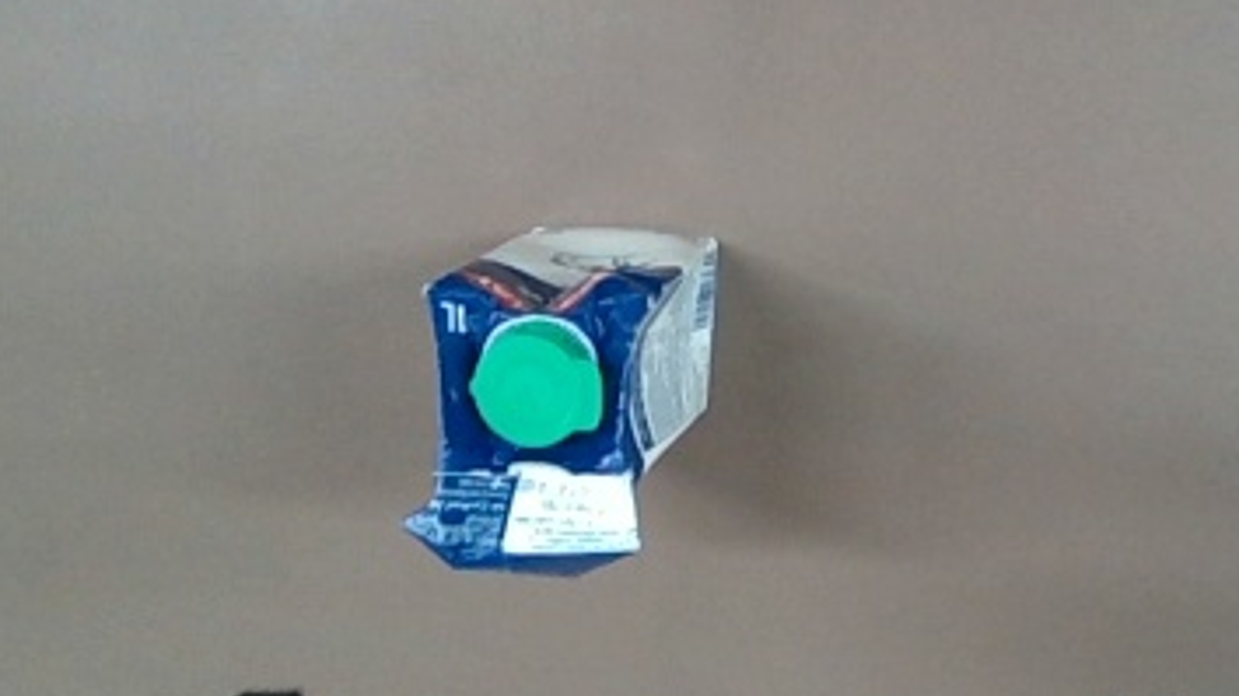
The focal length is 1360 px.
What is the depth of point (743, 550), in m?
0.552
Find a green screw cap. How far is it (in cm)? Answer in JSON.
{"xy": [540, 393], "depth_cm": 34.5}
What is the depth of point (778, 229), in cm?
54.1
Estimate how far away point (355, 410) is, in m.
0.548
